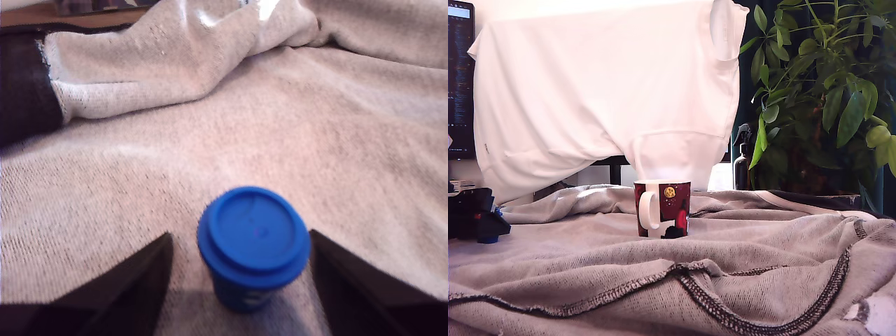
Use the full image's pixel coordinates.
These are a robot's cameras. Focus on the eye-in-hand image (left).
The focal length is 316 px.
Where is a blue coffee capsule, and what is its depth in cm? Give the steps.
Location: (251, 238)
Opposite edges: (212, 202), (284, 287)
Apparent size = sqrt((284 - 212)^2 + (287 - 202)^2) = 111 px
Real size: about 3.2 cm
Depth = focal length * real size / apparent size = 316 * 3.2 / 111 = 9.1 cm
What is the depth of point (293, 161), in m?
0.178
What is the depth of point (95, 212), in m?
0.144
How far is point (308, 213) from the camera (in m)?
0.152
